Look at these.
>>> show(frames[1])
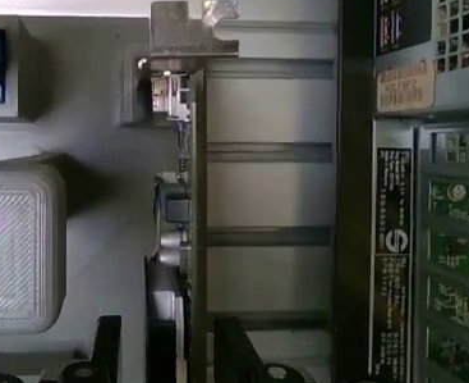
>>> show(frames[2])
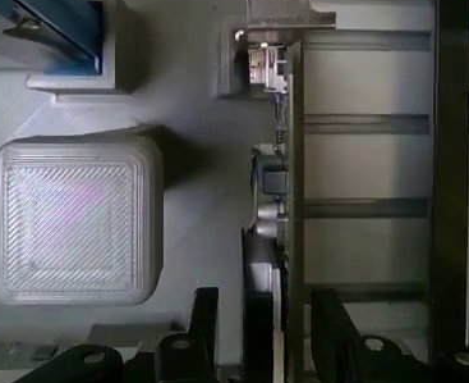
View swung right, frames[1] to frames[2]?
no
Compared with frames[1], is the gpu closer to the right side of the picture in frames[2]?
yes
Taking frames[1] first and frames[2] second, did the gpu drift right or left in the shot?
right
